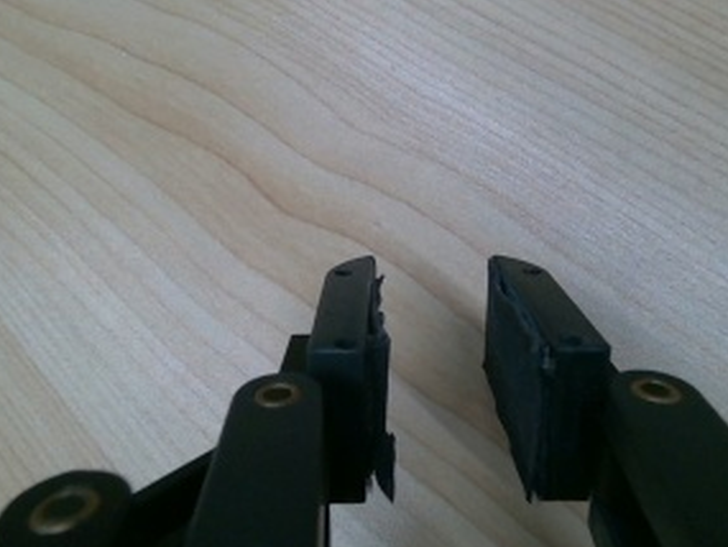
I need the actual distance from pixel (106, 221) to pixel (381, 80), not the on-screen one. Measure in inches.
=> 3.2 inches
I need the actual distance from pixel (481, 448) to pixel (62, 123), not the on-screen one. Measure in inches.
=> 5.5 inches
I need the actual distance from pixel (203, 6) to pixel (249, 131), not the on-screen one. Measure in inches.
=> 1.8 inches
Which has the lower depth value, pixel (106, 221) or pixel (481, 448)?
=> pixel (481, 448)
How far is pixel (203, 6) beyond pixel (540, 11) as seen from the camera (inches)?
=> 0.8 inches
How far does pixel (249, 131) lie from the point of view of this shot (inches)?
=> 5.7 inches
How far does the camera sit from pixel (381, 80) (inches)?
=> 5.5 inches
